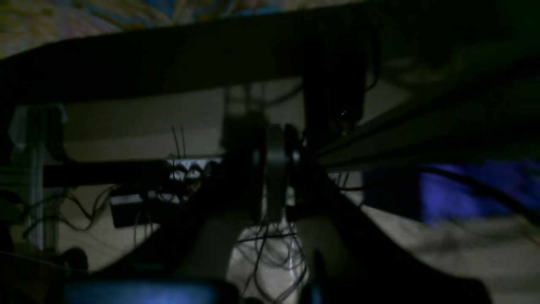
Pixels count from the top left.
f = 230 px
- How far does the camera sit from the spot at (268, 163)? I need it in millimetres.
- 97 mm
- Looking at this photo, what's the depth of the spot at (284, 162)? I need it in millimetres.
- 97 mm
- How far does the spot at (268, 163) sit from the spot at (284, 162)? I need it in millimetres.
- 7 mm
